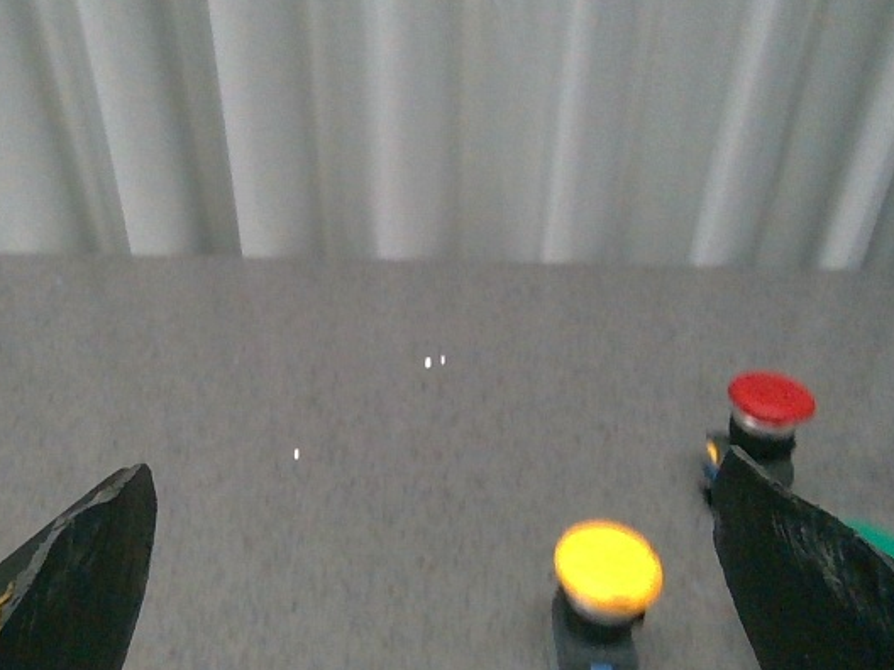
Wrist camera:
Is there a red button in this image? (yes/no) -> yes
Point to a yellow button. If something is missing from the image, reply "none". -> (605, 601)
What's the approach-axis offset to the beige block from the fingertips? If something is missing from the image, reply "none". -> none
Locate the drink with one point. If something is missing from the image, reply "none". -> none
